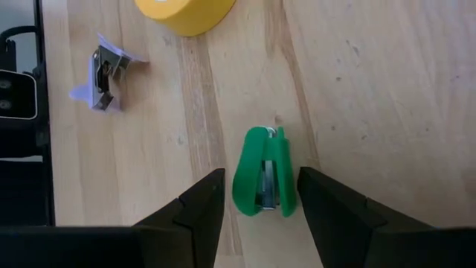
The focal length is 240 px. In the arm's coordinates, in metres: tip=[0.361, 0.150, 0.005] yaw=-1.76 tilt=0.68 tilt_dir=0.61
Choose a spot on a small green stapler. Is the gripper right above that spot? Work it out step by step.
Small green stapler: pixel (265, 173)
Where the gripper would land: (262, 176)
Offset right in the picture ≈ 0.006 m
Offset up in the picture ≈ 0.002 m
Picture right, in the arm's axes = (cos(yaw), sin(yaw)) = (cos(-1.76), sin(-1.76)) = (-0.188, -0.982)
Picture up, in the arm's axes = (-sin(yaw), cos(yaw)) = (0.982, -0.188)
Move = offset right * picture right + offset up * picture up = 0.006 * (-0.188, -0.982) + 0.002 * (0.982, -0.188) = (0.001, -0.006) m
Target = tip + move = (0.361, 0.150) + (0.001, -0.006) = (0.362, 0.144) m
Distance to move = sqrt(0.001^2 + (-0.006)^2) = 0.006 m
Lined up (within 0.02 m)? 0.006 < 0.02, so yes
